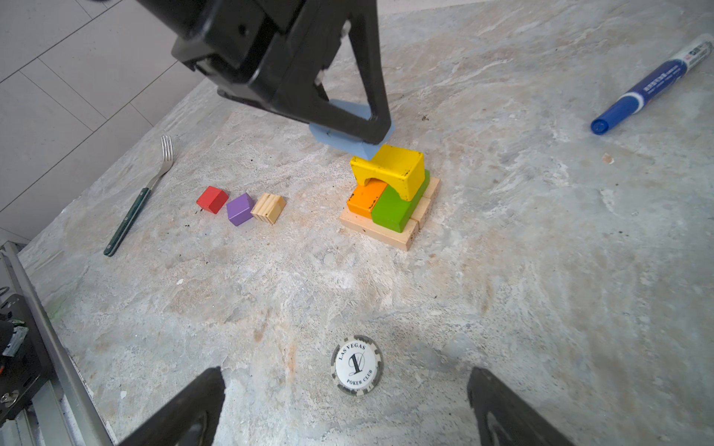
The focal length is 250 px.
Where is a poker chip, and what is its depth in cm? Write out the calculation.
Location: (358, 366)
Edge pixels: (331, 370), (382, 360)
Apparent span = √((382 − 331)² + (370 − 360)²) = 52 px
True span ≈ 4.0 cm
Depth = focal length × true span ÷ apparent span = 250 × 4.0 ÷ 52 = 19.2 cm
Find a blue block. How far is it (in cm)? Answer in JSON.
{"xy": [368, 152], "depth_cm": 16.4}
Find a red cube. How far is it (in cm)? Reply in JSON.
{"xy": [212, 200], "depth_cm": 33.6}
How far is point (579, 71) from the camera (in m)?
0.27
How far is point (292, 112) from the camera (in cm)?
10.4
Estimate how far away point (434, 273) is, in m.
0.21
